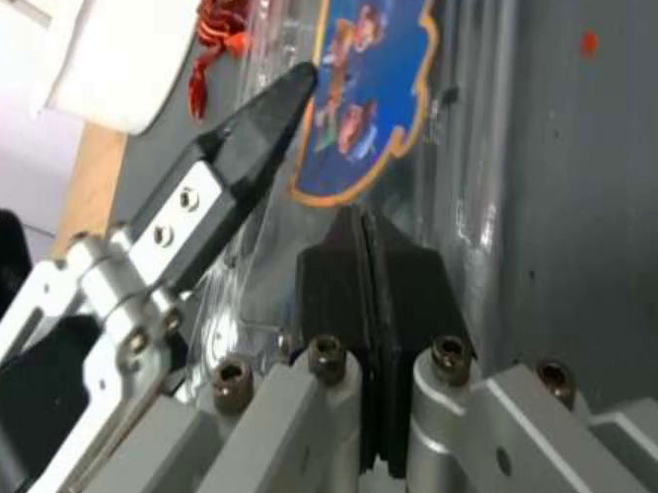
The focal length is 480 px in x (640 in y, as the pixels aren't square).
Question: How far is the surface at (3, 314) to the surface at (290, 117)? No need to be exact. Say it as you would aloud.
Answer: one hundred twenty millimetres

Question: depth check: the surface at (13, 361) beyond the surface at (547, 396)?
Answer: yes

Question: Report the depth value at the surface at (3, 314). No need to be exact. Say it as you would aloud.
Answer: one hundred seventy-three millimetres

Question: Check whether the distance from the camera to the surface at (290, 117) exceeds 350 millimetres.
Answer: no

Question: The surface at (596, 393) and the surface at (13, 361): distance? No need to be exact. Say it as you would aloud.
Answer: one hundred fifty-five millimetres

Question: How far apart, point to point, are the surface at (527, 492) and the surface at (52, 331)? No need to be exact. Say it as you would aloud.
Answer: one hundred thirty-six millimetres

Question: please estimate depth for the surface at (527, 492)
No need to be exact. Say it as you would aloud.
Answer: seventy-two millimetres

